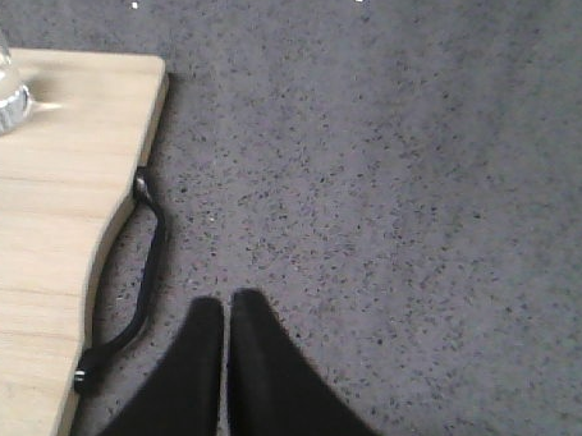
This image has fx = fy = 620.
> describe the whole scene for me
a pale wooden board with a curvy black handle on its side sits at the left on a dark speckled surface. part of a shiny, clear-looking object rests on the board near the top left corner. the dark gripper pokes in from the bottom, and the right side of the surface is mostly empty.
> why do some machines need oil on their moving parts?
oil cuts down friction so the parts move smoothly and wear out more slowly.
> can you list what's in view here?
wooden board, black handle, speckled surface, shiny clear object, dark gripper
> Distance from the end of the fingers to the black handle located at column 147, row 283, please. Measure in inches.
From the fingertips, the distance to the black handle located at column 147, row 283 comes to 6.5 inches.
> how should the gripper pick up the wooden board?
grip the black side handle and keep it level
